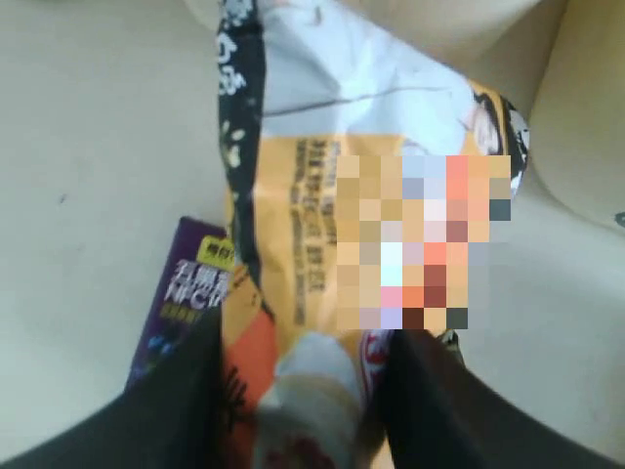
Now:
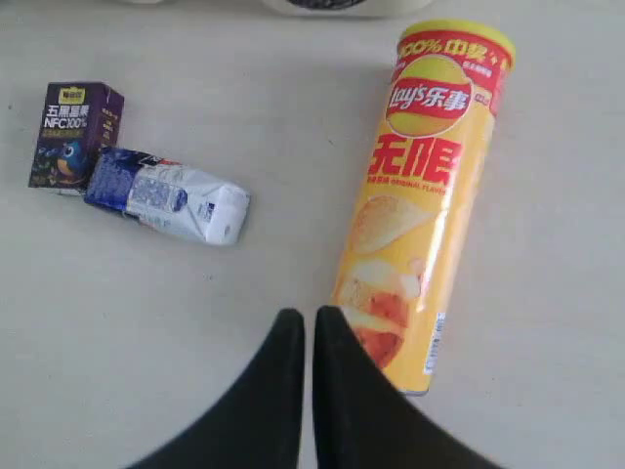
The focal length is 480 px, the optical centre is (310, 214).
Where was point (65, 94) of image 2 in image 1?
[212, 248]
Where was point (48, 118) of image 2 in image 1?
[174, 285]
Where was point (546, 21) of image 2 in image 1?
out of view
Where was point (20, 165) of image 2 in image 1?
[67, 306]
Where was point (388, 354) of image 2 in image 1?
out of view
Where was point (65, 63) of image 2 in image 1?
[178, 148]
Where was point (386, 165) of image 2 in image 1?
out of view
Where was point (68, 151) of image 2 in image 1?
hidden
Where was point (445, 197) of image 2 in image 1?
out of view
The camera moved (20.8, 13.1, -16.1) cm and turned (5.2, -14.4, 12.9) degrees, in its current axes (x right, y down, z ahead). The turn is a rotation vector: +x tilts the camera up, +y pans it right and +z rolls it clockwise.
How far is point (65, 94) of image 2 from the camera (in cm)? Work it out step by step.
Match in image 1: (212, 248)
Lens distortion: small
With the camera's turn undone = (212, 248) rotated by (-5.2, 14.4, -12.9) degrees = (348, 299)
Shift in x = 348 - 65 = 283 px
Pixels from centre = 348 - 310 = 38 px
Depth = (focal length * move right - pixels from centre * move ahead) / shift = (480 * 20.8 - 38 * (-16.1)) / 283 = (9984 - (-611.8)) / 283 = 10595.8 / 283 = 37.4 cm
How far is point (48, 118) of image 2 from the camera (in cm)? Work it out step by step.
Match in image 1: (174, 285)
Lens distortion: small
With the camera's turn undone = (174, 285) rotated by (-5.2, 14.4, -12.9) degrees = (319, 342)
Shift in x = 319 - 48 = 271 px
Pixels from centre = 319 - 310 = 9 px
Depth = (focal length * move right - pixels from centre * move ahead) / shift = (480 * 20.8 - 9 * (-16.1)) / 271 = (9984 - (-144.9)) / 271 = 10128.9 / 271 = 37.4 cm
